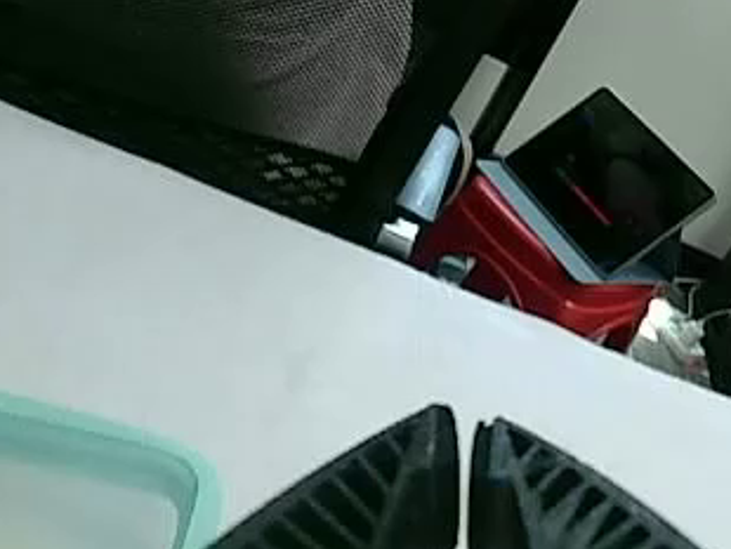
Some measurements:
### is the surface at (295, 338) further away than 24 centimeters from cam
Yes

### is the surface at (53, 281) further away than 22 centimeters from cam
Yes

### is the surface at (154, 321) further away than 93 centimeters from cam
No

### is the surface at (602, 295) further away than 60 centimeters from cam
Yes

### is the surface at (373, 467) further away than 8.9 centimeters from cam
Yes

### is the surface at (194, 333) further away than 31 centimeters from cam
Yes

